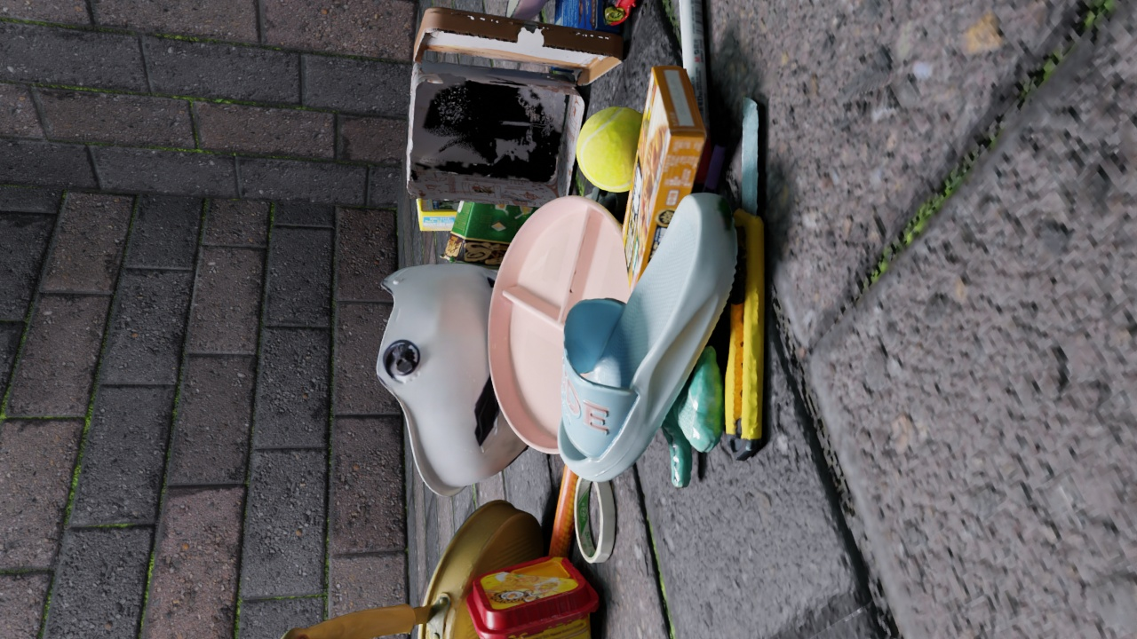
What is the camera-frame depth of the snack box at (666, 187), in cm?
57.3
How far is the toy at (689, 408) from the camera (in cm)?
54.2
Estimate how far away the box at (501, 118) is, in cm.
81.3
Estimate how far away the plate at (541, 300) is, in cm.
73.0
